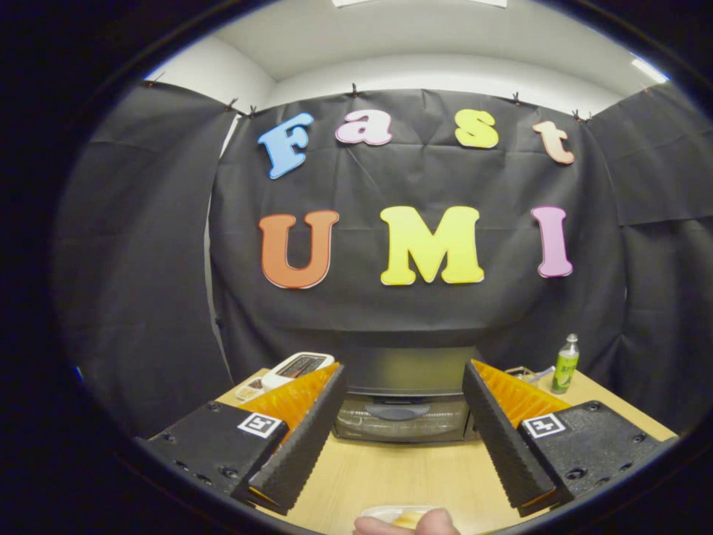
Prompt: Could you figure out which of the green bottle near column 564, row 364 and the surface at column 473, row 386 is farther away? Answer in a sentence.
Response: Of the green bottle near column 564, row 364 and the surface at column 473, row 386, the more remote from the camera is the green bottle near column 564, row 364.

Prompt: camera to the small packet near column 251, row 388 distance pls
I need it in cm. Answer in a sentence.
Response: In camera coordinates, the small packet near column 251, row 388 has a depth of 57.1 cm.

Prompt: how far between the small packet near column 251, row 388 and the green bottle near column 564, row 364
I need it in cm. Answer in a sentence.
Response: The direct distance between the small packet near column 251, row 388 and the green bottle near column 564, row 364 works out to 87.6 cm.

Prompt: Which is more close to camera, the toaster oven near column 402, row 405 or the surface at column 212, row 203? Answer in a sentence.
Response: Checking the toaster oven near column 402, row 405 against the surface at column 212, row 203, the one with less depth is the toaster oven near column 402, row 405.

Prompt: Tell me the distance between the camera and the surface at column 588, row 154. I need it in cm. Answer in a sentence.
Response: From where the picture was taken, the surface at column 588, row 154 is about 56.0 cm away.

